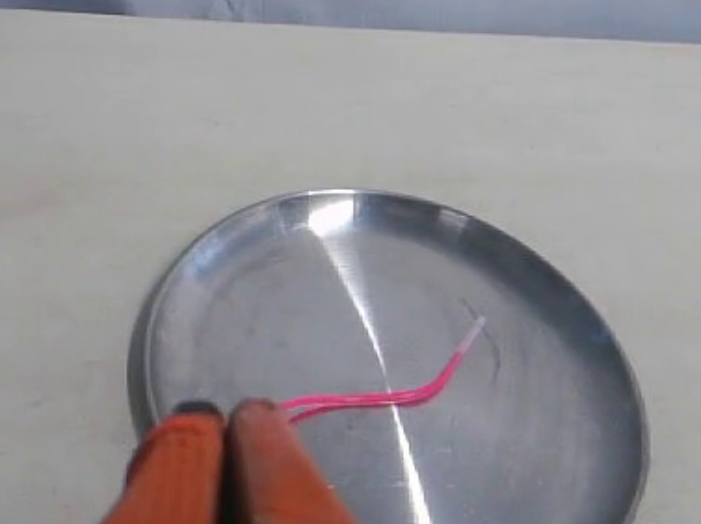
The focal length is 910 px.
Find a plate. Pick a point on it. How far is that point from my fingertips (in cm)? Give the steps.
Where the fingertips would meet: at (233, 466), depth ≈ 12.0 cm
Plate: at (497, 491), depth ≈ 45.2 cm
Forward = object depth - fingertip depth = 45.2 - 12.0 = 33.2 cm
Right of the fingertips ≈ 13.4 cm
Down from the fingertips ≈ 10.0 cm
Straight-line distance = sqrt(forward^2 + right^2 + down^2) = sqrt(33.2^2 + 13.4^2 + 10.0^2) = 37.2 cm
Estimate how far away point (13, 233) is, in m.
0.539
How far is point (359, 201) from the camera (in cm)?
56.8
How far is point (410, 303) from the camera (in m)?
0.529
